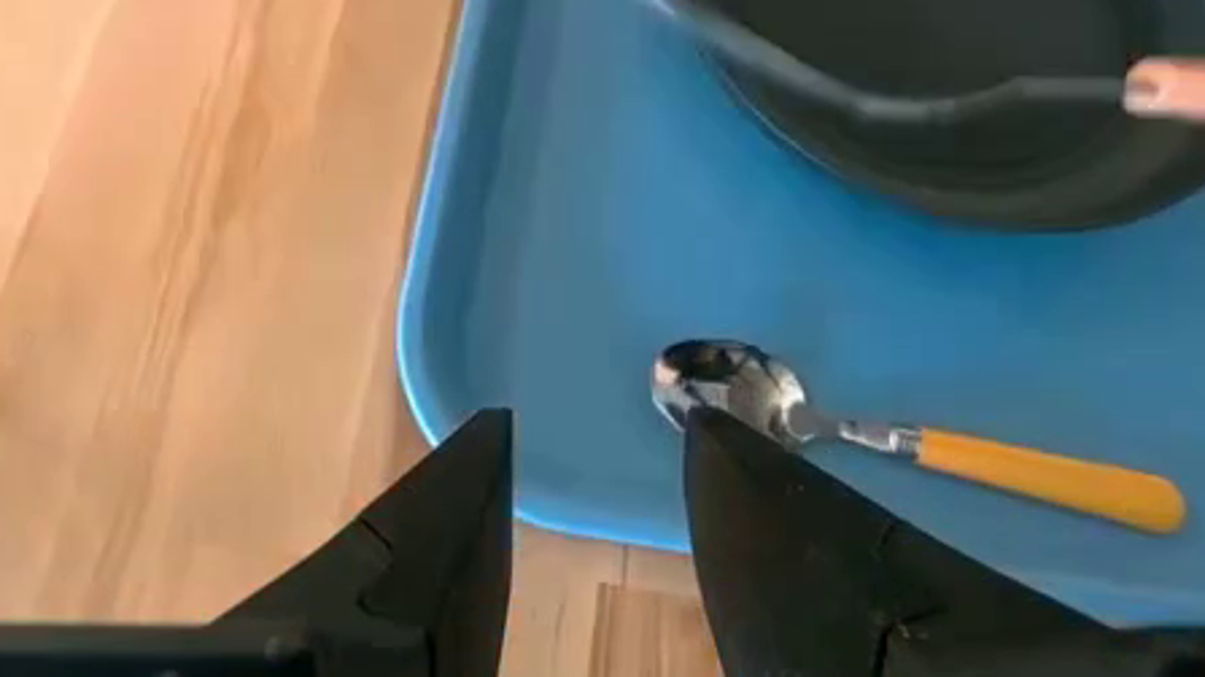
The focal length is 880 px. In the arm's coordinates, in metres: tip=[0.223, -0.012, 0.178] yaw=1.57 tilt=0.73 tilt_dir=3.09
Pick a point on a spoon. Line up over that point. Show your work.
Spoon: pixel (718, 373)
Where the gripper would land: (532, 577)
Error right in the image: about 0.062 m
Error up in the image: about 0.065 m
Image right, in the arm's axes = (cos(yaw), sin(yaw)) = (cos(1.57), sin(1.57)) = (0.001, 1.000)
Image up, in the arm's axes = (-sin(yaw), cos(yaw)) = (-1.000, 0.001)
Move = error right * image right + error up * image up = 0.062 * (0.001, 1.000) + 0.065 * (-1.000, 0.001) = (-0.065, 0.062) m
Target = tip + move = (0.223, -0.012) + (-0.065, 0.062) = (0.158, 0.050) m
Distance to move = sqrt((-0.065)^2 + 0.062^2) = 0.090 m
Lined up to begin with (within 0.02 m)? 0.090 >= 0.02, so no
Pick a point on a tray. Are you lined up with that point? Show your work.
Tray: pixel (1160, 346)
Where the gripper would land: (532, 577)
Error right in the image: about 0.242 m
Error up in the image: about 0.085 m
Image right, in the arm's axes = (cos(yaw), sin(yaw)) = (cos(1.57), sin(1.57)) = (0.001, 1.000)
Image up, in the arm's axes = (-sin(yaw), cos(yaw)) = (-1.000, 0.001)
Move = error right * image right + error up * image up = 0.242 * (0.001, 1.000) + 0.085 * (-1.000, 0.001) = (-0.085, 0.242) m
Target = tip + move = (0.223, -0.012) + (-0.085, 0.242) = (0.138, 0.230) m
Distance to move = sqrt((-0.085)^2 + 0.242^2) = 0.256 m
Lined up (within 0.02 m)? 0.256 >= 0.02, so no
